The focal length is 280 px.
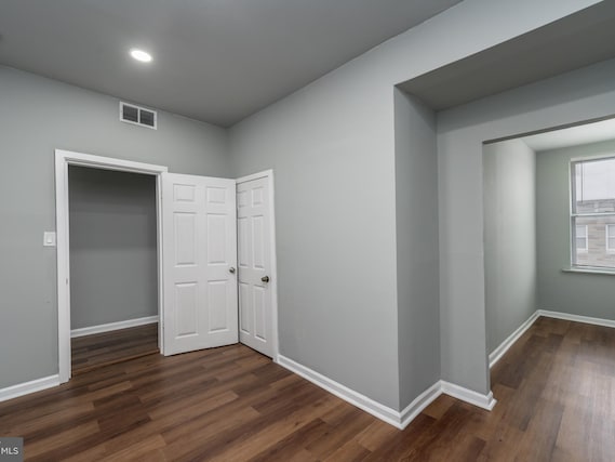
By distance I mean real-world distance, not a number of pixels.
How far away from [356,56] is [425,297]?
6.90 ft

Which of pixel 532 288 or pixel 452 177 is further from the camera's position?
pixel 532 288

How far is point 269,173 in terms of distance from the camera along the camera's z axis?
322 centimetres

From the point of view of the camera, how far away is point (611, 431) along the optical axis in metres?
2.11

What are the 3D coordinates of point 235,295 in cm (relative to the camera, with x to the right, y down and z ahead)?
(-97, 86, 368)

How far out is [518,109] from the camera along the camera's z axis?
2241mm

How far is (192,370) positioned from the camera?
114 inches

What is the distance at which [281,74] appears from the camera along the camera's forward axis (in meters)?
2.61

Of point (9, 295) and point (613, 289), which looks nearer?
point (9, 295)

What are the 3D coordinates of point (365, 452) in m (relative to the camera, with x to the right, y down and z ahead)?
(0.37, 1.44, 1.86)

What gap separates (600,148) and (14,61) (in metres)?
7.10

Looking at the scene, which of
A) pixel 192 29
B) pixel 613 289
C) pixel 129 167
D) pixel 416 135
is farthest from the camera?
pixel 613 289

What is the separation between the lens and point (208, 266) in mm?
3499

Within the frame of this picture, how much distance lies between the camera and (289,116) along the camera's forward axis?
9.87 feet

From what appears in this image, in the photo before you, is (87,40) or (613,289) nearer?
(87,40)

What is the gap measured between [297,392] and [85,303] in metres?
3.51

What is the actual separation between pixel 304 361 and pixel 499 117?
277 cm

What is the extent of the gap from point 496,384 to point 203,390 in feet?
8.98

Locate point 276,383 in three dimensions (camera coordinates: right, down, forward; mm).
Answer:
(-308, 1460, 2692)

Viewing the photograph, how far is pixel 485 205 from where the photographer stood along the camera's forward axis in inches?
106

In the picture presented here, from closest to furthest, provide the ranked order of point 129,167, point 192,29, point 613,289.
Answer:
point 192,29 < point 129,167 < point 613,289

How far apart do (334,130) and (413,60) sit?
2.57ft

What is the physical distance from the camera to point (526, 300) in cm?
434
